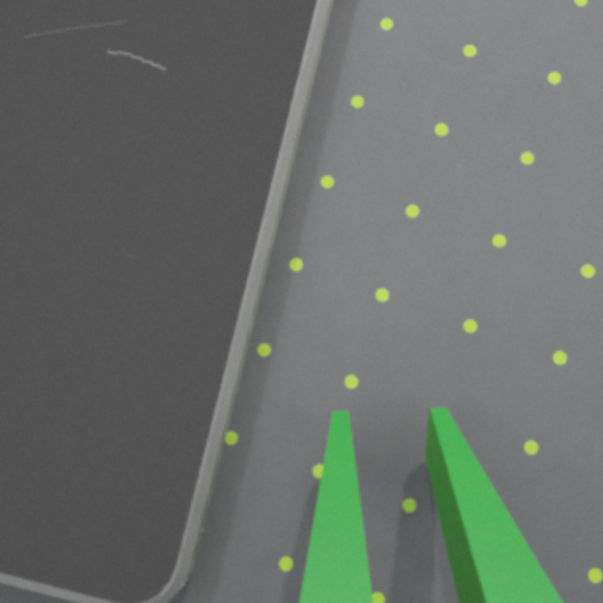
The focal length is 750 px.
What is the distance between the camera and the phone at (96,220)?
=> The camera is 13.3 cm from the phone at (96,220).
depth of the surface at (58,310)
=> It's about 13.1 cm away.
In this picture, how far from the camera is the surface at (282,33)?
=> Its depth is about 13.7 cm.
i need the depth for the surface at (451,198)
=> The surface at (451,198) sits about 13.9 cm away.
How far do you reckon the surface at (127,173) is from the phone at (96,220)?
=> Close to 1.0 cm.
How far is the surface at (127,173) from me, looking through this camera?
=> The camera is 13.4 cm from the surface at (127,173).
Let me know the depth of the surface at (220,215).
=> Maybe 13.2 cm.
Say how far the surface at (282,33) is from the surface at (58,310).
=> Straight line: 6.4 cm.
